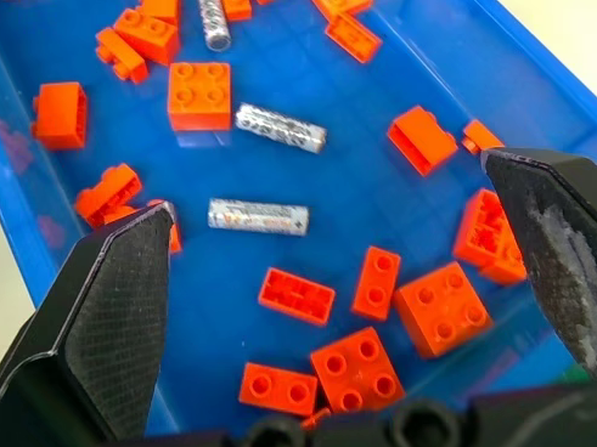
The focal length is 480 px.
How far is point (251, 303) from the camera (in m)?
0.200
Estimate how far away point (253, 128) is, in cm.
23.0
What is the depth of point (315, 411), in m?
0.181
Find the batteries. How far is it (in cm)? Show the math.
Pixel: (280, 125)
Opposite edges: (236, 114), (324, 142)
Span in pixels = √((324 - 236)² + (142 - 114)²) = 92 px
Real span ≈ 4.4 cm
Distance = focal length × real span / span in pixels = 480 × 4.4 / 92 = 23.0 cm
